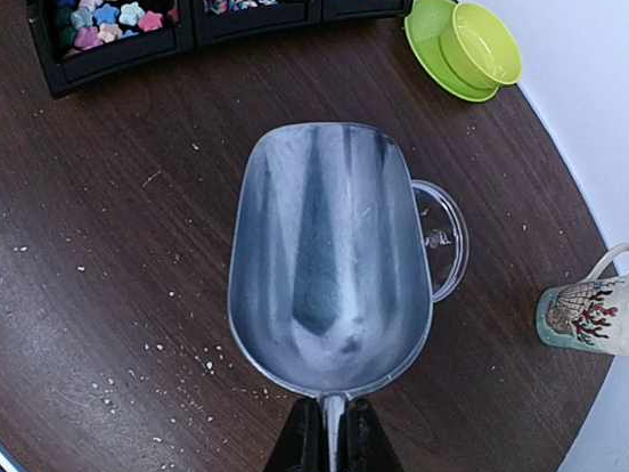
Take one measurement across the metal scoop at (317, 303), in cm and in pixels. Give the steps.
True size ≈ 5.5 cm
Endpoints: (230, 310), (431, 295)
Apparent size = √((431 − 230)² + (310 − 295)²) = 202 px
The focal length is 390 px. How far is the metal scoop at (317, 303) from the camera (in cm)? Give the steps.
Depth = focal length × true size ÷ apparent size = 390 × 5.5 ÷ 202 = 10.6 cm
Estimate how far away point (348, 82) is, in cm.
36.8
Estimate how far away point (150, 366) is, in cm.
25.1
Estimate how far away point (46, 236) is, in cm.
23.6
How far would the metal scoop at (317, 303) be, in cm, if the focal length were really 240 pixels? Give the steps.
Depth = focal length × true size ÷ apparent size = 240 × 5.5 ÷ 202 = 6.5 cm
